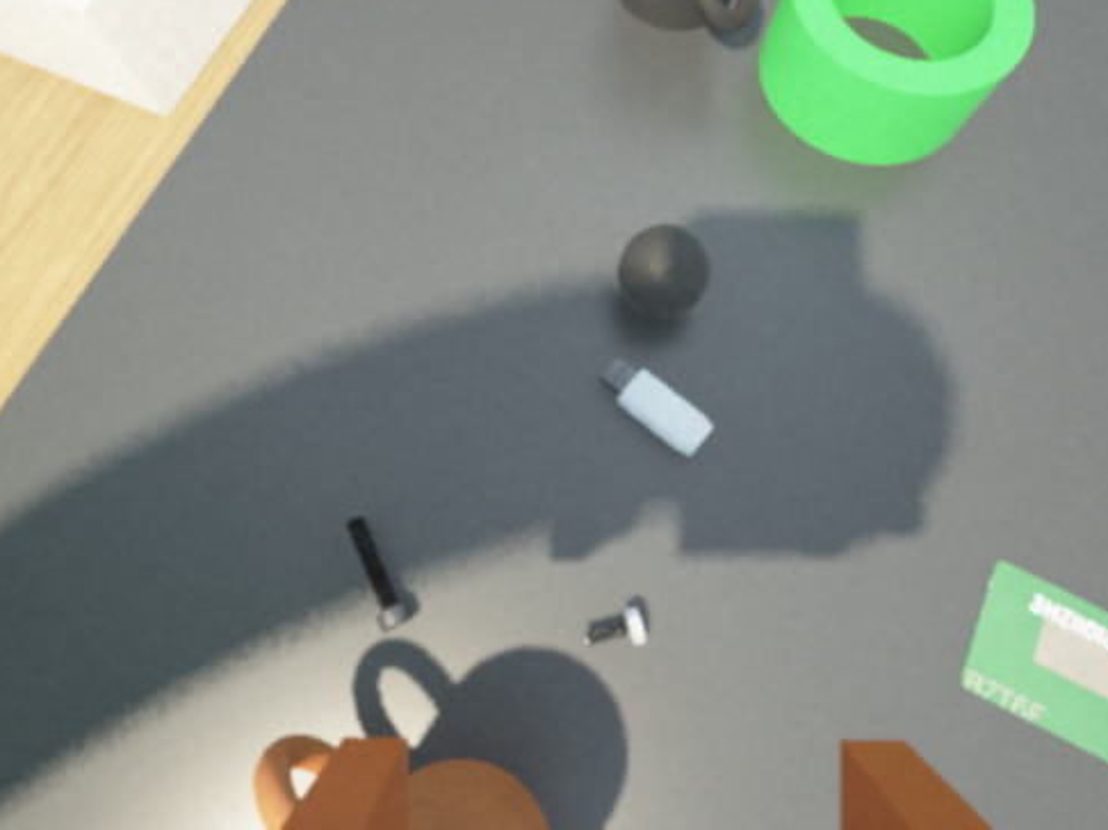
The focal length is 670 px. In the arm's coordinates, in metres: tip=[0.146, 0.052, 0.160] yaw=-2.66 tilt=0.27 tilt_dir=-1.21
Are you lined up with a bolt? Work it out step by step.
Bolt: at (618, 630)
Spot straight below the gripper: (586, 694)
Offset right in the picture ≈ 0.011 m
Offset up in the picture ≈ 0.024 m
Picture right, in the arm's axes = (cos(yaw), sin(yaw)) = (cos(-2.66), sin(-2.66)) = (-0.886, -0.463)
Picture up, in the arm's axes = (-sin(yaw), cos(yaw)) = (0.463, -0.886)
Move = offset right × picture right + offset up × picture up = 0.011 × (-0.886, -0.463) + 0.024 × (0.463, -0.886) = (0.001, -0.026) m
New position = tip + move = (0.146, 0.052) + (0.001, -0.026) = (0.147, 0.026) m
Length of the move = √(0.001² + (-0.026)²) = 0.026 m
Lined up (within 0.02 m)? 0.026 ≥ 0.02, so no
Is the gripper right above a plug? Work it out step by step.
Plug: at (657, 407)
Spot straight below the gripper: (586, 694)
Offset right in the picture ≈ 0.029 m
Offset up in the picture ≈ 0.112 m
Picture right, in the arm's axes = (cos(yaw), sin(yaw)) = (cos(-2.66), sin(-2.66)) = (-0.886, -0.463)
Picture up, in the arm's axes = (-sin(yaw), cos(yaw)) = (0.463, -0.886)
Move = offset right × picture right + offset up × picture up = 0.029 × (-0.886, -0.463) + 0.112 × (0.463, -0.886) = (0.026, -0.113) m
New position = tip + move = (0.146, 0.052) + (0.026, -0.113) = (0.172, -0.061) m
Length of the move = √(0.026² + (-0.113)²) = 0.116 m
Lined up (within 0.02 m)? 0.116 ≥ 0.02, so no
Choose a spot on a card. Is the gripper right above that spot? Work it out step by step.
Card: at (1070, 669)
Spot straight below the gripper: (586, 694)
Offset right in the picture ≈ 0.192 m
Offset up in the picture ≈ 0.009 m
Picture right, in the arm's axes = (cos(yaw), sin(yaw)) = (cos(-2.66), sin(-2.66)) = (-0.886, -0.463)
Picture up, in the arm's axes = (-sin(yaw), cos(yaw)) = (0.463, -0.886)
Move = offset right × picture right + offset up × picture up = 0.192 × (-0.886, -0.463) + 0.009 × (0.463, -0.886) = (-0.166, -0.097) m
New position = tip + move = (0.146, 0.052) + (-0.166, -0.097) = (-0.020, -0.045) m
Length of the move = √((-0.166)² + (-0.097)²) = 0.192 m
Lined up (within 0.02 m)? 0.192 ≥ 0.02, so no
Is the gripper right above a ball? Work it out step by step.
Ball: at (664, 270)
Spot straight below the gripper: (586, 694)
Offset right in the picture ≈ 0.029 m
Offset up in the picture ≈ 0.162 m
Picture right, in the arm's axes = (cos(yaw), sin(yaw)) = (cos(-2.66), sin(-2.66)) = (-0.886, -0.463)
Picture up, in the arm's axes = (-sin(yaw), cos(yaw)) = (0.463, -0.886)
Move = offset right × picture right + offset up × picture up = 0.029 × (-0.886, -0.463) + 0.162 × (0.463, -0.886) = (0.049, -0.157) m
New position = tip + move = (0.146, 0.052) + (0.049, -0.157) = (0.195, -0.105) m
Length of the move = √(0.049² + (-0.157)²) = 0.164 m
Lined up (within 0.02 m)? 0.164 ≥ 0.02, so no
